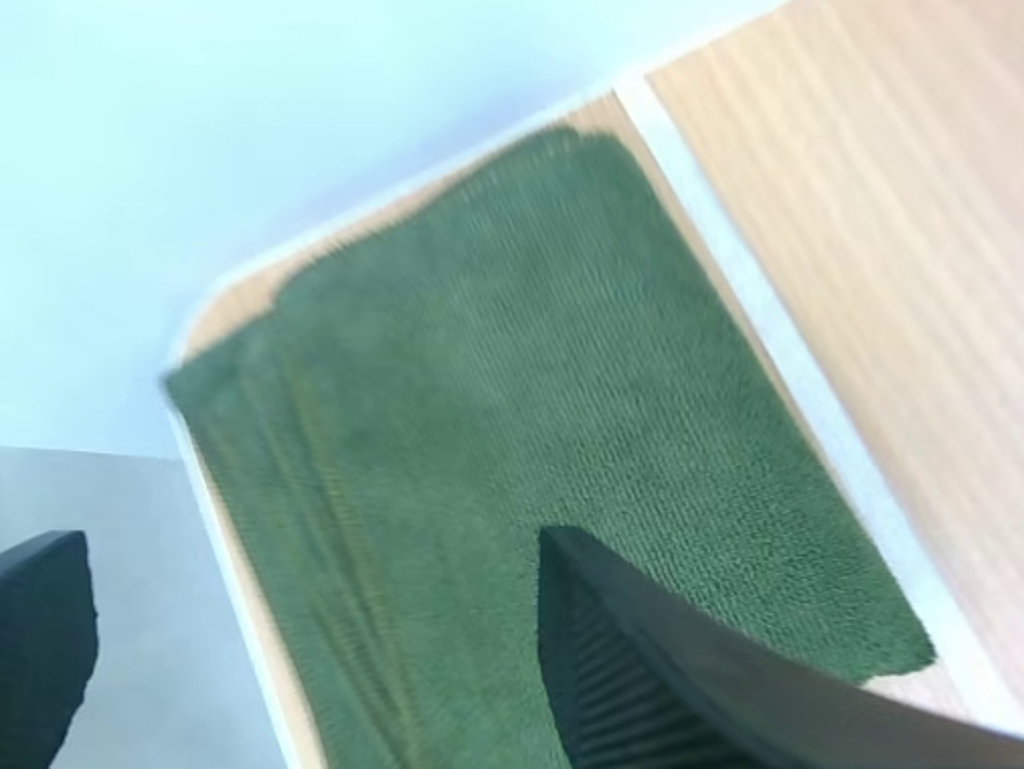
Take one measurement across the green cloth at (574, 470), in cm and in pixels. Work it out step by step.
True span ≈ 18.4 cm
Edges: (271, 608), (769, 383)
Apparent span = √((769 - 271)² + (608 - 383)²) = 546 px
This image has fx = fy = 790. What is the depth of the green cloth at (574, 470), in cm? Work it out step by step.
Distance = focal length · true span / apparent span = 790 · 18.4 / 546 = 26.6 cm
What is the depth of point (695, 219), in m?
0.27
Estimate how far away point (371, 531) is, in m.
0.27
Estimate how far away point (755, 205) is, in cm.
26.8
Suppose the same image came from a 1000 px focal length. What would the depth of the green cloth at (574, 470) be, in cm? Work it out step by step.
Distance = focal length · true span / apparent span = 1000 · 18.4 / 546 = 33.7 cm
